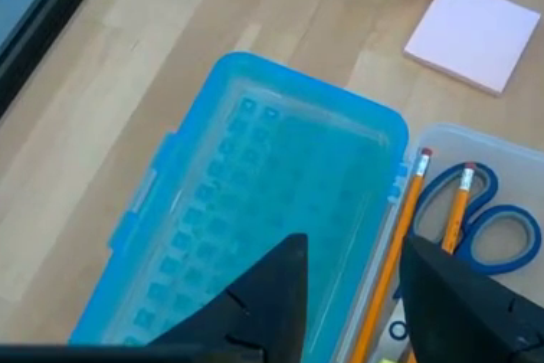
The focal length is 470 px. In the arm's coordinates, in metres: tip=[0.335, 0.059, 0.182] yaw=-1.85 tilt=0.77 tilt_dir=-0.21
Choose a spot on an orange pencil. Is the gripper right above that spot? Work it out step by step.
Orange pencil: at (377, 298)
Going straight down, the gripper lands at: (352, 336)
Error right in the image ≈ 0.016 m
Error up in the image ≈ 0.020 m
Image right, in the arm's axes = (cos(yaw), sin(yaw)) = (cos(-1.85), sin(-1.85)) = (-0.276, -0.961)
Image up, in the arm's axes = (-sin(yaw), cos(yaw)) = (0.961, -0.276)
Move = error right * image right + error up * image up = 0.016 * (-0.276, -0.961) + 0.020 * (0.961, -0.276) = (0.015, -0.021) m
New position = tip + move = (0.335, 0.059) + (0.015, -0.021) = (0.350, 0.038) m
Length of the move = sqrt(0.015^2 + (-0.021)^2) = 0.026 m
Lined up (within 0.02 m)? 0.026 >= 0.02, so no
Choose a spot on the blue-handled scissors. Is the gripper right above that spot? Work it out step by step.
Blue-handled scissors: at (479, 219)
Going straight down, the gripper lands at: (352, 336)
Error right in the image ≈ 0.082 m
Error up in the image ≈ 0.067 m
Image right, in the arm's axes = (cos(yaw), sin(yaw)) = (cos(-1.85), sin(-1.85)) = (-0.276, -0.961)
Image up, in the arm's axes = (-sin(yaw), cos(yaw)) = (0.961, -0.276)
Move = error right * image right + error up * image up = 0.082 * (-0.276, -0.961) + 0.067 * (0.961, -0.276) = (0.042, -0.097) m
New position = tip + move = (0.335, 0.059) + (0.042, -0.097) = (0.377, -0.038) m
Length of the move = sqrt(0.042^2 + (-0.097)^2) = 0.106 m
Lined up (within 0.02 m)? 0.106 >= 0.02, so no
